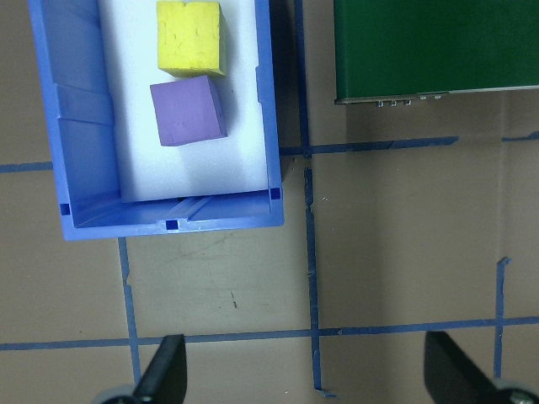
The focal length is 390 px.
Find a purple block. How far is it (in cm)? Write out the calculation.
Pixel: (188, 104)
Edges: (183, 80), (194, 141)
Apparent span = sqrt((194 - 183)^2 + (141 - 80)^2) = 62 px
Physical span ≈ 6.0 cm
Distance from the camera = focal length * physical span / apparent span = 390 * 6.0 / 62 = 37.7 cm
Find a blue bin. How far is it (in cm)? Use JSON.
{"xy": [79, 114], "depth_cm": 37.2}
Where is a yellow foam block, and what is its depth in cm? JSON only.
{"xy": [191, 27], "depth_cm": 37.1}
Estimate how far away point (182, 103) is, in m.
0.380
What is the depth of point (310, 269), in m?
0.501
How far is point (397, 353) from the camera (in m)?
0.515
